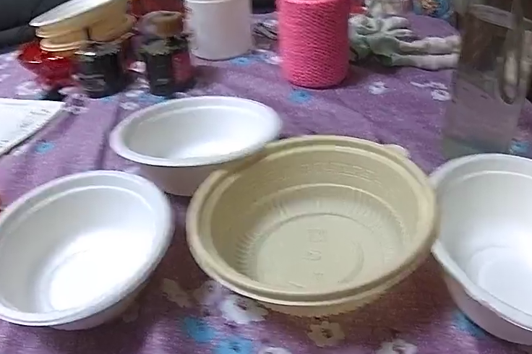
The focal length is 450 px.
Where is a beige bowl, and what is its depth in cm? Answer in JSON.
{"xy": [311, 226], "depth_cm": 30.5}
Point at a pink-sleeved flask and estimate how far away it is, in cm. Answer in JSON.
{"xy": [311, 31], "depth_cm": 41.6}
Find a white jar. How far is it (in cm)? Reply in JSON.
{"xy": [217, 16], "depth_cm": 50.8}
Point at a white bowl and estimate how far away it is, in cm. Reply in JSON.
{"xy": [72, 248], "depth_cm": 30.7}
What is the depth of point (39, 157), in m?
0.408
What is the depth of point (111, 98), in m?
0.494
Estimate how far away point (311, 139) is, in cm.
30.2
